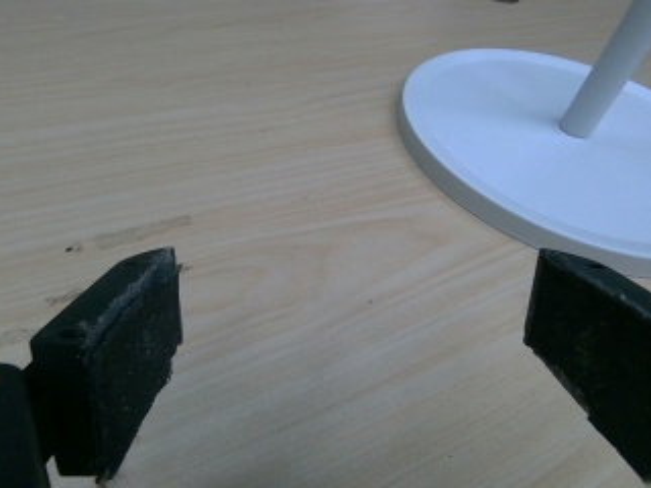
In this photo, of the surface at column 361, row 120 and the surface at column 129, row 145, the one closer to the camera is the surface at column 129, row 145.
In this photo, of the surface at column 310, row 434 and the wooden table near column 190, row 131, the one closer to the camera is the surface at column 310, row 434.
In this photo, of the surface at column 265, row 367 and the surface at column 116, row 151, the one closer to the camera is the surface at column 265, row 367.
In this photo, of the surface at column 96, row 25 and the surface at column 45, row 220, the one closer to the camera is the surface at column 45, row 220.
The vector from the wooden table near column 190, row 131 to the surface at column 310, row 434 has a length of 17.2 cm.
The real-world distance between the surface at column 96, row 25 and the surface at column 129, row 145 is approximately 14.9 cm.
